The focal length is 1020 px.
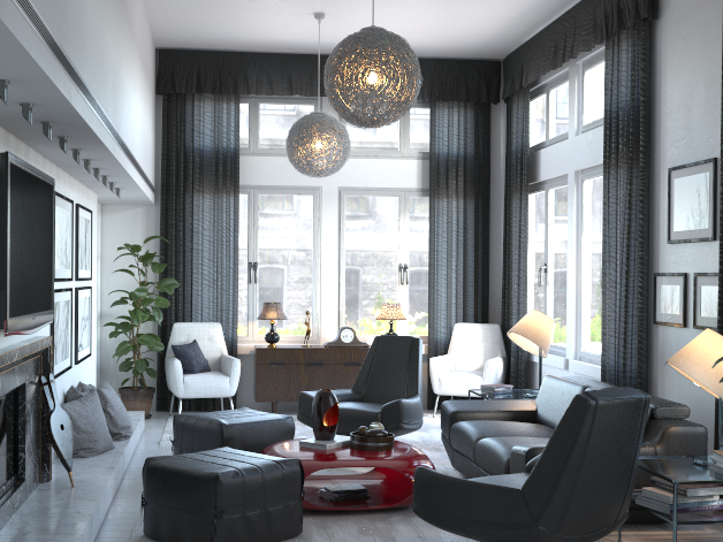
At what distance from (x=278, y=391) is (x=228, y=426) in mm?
2954

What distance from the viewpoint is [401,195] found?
31.7ft

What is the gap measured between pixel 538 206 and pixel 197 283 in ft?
10.3

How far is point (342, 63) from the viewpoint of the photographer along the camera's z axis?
16.8 feet

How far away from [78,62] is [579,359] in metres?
5.10

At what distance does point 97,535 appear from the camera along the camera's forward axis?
15.8ft

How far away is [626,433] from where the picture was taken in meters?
3.97

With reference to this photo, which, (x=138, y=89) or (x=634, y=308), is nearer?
(x=634, y=308)

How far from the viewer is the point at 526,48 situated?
883 cm

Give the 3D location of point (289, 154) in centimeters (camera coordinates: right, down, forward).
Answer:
(-56, -91, 794)

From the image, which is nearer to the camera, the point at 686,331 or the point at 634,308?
the point at 686,331

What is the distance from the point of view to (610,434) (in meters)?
3.91

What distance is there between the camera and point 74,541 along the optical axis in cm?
413

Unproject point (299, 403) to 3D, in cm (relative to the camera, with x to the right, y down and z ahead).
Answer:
(-42, 91, 701)

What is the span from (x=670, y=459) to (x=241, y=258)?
543cm

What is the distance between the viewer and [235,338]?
928cm

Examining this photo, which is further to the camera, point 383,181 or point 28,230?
point 383,181

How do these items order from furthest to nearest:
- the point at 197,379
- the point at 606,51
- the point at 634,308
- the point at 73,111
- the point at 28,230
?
the point at 197,379 > the point at 606,51 > the point at 634,308 > the point at 28,230 > the point at 73,111

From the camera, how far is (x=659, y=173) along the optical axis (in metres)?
6.52

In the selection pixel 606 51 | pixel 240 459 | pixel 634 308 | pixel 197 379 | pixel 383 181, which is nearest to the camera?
pixel 240 459

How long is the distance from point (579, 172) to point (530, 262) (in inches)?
57.8

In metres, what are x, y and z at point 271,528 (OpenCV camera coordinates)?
(-0.42, 1.19, 4.68)

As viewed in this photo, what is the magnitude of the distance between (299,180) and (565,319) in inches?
111
